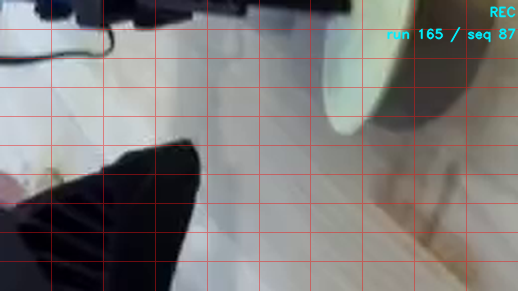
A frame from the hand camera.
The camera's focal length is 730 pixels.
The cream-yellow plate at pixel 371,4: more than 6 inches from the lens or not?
Yes.
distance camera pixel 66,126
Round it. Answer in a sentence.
The depth is 26 inches.
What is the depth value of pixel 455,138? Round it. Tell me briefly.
Close to 13 inches.
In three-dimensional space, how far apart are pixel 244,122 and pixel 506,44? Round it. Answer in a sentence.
My estimate is 8 inches.
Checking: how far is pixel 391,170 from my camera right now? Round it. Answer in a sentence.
I'd say 14 inches.
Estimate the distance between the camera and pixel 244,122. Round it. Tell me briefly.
Depth: 18 inches.
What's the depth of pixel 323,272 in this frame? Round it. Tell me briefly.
Maybe 16 inches.
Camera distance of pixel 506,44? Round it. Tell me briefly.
12 inches or so.
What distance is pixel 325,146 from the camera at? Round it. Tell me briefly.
Somewhere near 16 inches.
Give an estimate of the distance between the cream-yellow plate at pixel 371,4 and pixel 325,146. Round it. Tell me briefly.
About 4 inches.
